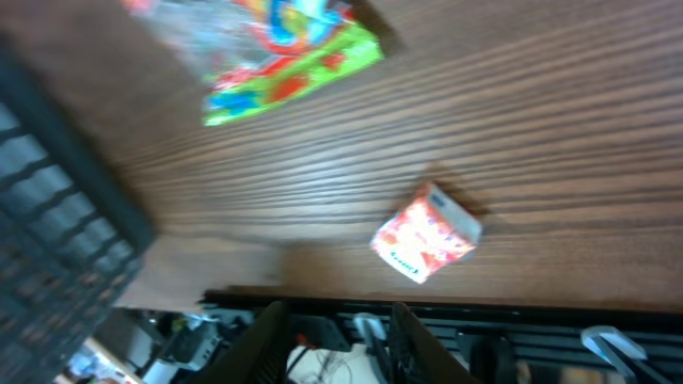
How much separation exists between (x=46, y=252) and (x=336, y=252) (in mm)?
290

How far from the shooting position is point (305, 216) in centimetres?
33.1

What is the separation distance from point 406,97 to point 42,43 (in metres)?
0.334

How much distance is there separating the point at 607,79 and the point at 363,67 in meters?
0.134

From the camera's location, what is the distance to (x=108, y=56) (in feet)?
0.965

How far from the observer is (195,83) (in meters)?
0.279

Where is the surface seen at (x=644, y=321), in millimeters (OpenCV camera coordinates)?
(231, 99, 259)

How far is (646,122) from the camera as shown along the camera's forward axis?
0.186 meters

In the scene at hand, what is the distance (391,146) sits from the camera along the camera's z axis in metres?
0.251

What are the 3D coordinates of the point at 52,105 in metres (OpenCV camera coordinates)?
(-0.304, -0.091, 0.365)

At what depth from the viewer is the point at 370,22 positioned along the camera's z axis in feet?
0.669

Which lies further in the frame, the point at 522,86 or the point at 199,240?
the point at 199,240

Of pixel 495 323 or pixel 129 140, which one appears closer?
pixel 495 323

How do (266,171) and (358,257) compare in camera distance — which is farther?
(358,257)

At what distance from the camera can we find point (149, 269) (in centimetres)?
53.6

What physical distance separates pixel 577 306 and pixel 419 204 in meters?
0.168

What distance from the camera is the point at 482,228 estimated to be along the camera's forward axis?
0.876 feet

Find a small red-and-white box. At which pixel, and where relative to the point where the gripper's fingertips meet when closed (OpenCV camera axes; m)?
(425, 235), offset (0.064, -0.002, 0.158)
